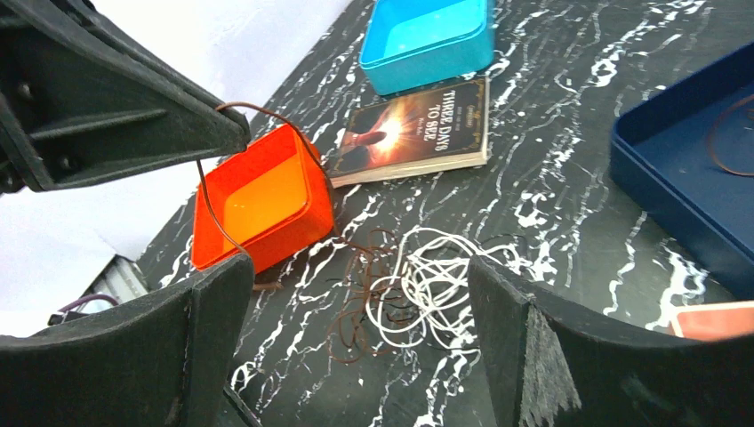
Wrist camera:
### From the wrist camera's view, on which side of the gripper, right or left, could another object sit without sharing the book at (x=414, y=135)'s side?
left

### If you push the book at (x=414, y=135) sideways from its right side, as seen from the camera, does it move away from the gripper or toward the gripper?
toward the gripper

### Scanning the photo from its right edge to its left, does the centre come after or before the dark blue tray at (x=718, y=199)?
after

